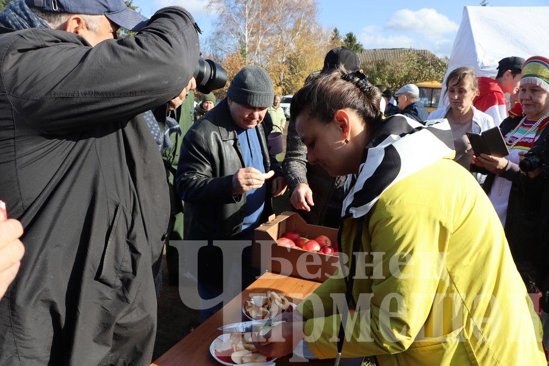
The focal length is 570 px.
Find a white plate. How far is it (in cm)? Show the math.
Pixel: (252, 319)
Edge pixels: (242, 313), (296, 305)
Apparent size = √((296 − 242)² + (313 − 305)²) = 55 px
True size ≈ 16.7 cm
Depth = focal length × true size ÷ apparent size = 570 × 16.7 ÷ 55 = 173.1 cm
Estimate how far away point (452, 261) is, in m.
1.33
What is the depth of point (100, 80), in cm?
124.7
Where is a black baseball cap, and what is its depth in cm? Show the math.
Pixel: (341, 60)
Edge pixels: (324, 61), (358, 59)
Apparent size = √((358 − 324)² + (61 − 59)²) = 34 px
True size ≈ 16.5 cm
Depth = focal length × true size ÷ apparent size = 570 × 16.5 ÷ 34 = 276.6 cm
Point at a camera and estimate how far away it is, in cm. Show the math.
Pixel: (209, 76)
Edge pixels: (199, 58), (217, 88)
Apparent size = √((217 − 199)² + (88 − 58)²) = 35 px
True size ≈ 10.8 cm
Depth = focal length × true size ÷ apparent size = 570 × 10.8 ÷ 35 = 175.9 cm
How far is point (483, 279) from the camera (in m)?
1.34
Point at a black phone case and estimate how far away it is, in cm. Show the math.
Pixel: (488, 143)
Edge pixels: (467, 136), (508, 149)
Apparent size = √((508 − 467)² + (149 − 136)²) = 43 px
True size ≈ 18.5 cm
Depth = focal length × true size ÷ apparent size = 570 × 18.5 ÷ 43 = 245.2 cm
